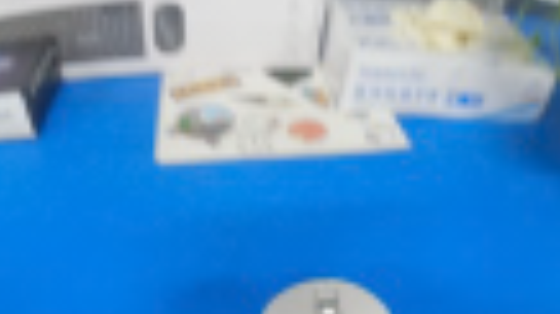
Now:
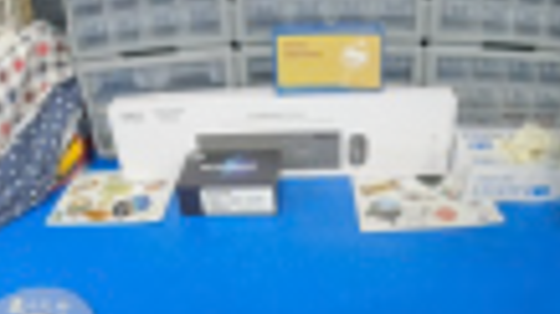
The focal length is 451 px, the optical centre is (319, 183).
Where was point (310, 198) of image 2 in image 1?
[101, 108]
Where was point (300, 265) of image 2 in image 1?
[46, 225]
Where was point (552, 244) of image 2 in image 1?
[489, 187]
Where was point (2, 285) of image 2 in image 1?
out of view
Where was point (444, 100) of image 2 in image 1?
out of view
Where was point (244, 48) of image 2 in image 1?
out of view
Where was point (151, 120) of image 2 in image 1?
out of view
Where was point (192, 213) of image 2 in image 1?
out of view
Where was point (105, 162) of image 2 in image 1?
out of view
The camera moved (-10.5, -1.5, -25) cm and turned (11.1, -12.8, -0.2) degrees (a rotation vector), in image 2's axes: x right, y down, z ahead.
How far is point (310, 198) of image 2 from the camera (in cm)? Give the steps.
Same point in image 1: (101, 108)
Lens distortion: too large to triangulate
Depth: about 66.4 cm
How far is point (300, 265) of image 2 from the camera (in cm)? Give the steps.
Same point in image 1: (46, 225)
Lens distortion: too large to triangulate
Depth: about 55.1 cm
